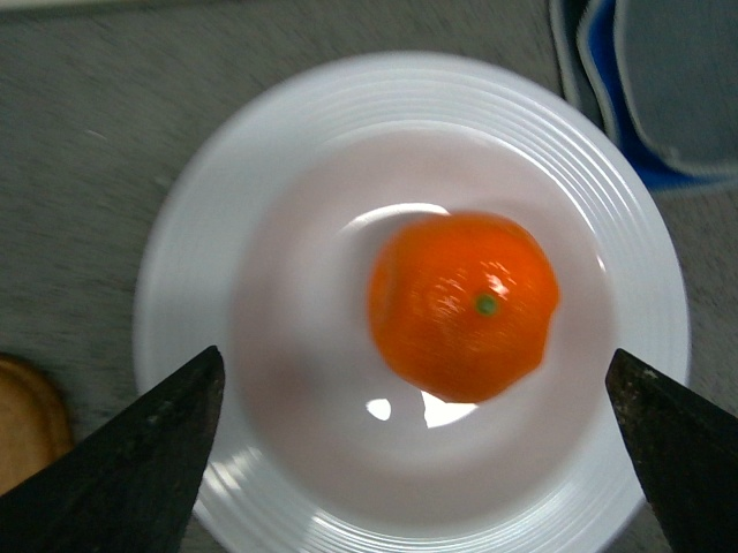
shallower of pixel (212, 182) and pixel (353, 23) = pixel (212, 182)
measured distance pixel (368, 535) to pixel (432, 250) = 11.3cm
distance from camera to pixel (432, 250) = 16.3cm
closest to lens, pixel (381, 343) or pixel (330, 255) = pixel (381, 343)
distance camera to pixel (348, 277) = 21.0cm
